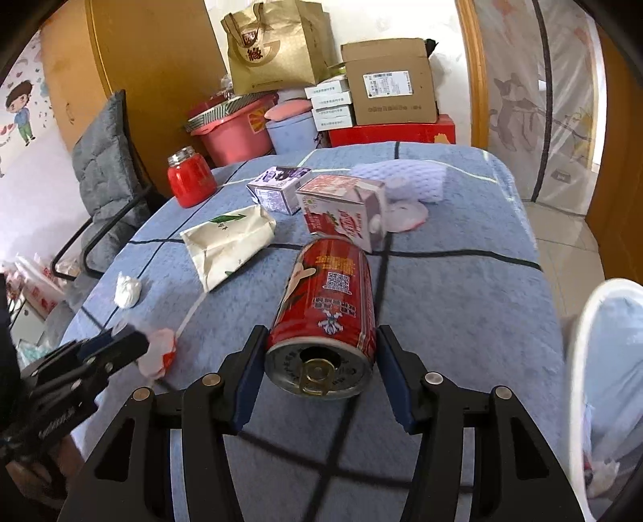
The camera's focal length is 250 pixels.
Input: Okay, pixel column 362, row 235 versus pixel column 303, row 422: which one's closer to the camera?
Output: pixel column 303, row 422
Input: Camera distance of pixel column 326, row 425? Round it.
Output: 5 inches
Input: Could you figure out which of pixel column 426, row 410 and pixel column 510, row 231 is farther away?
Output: pixel column 510, row 231
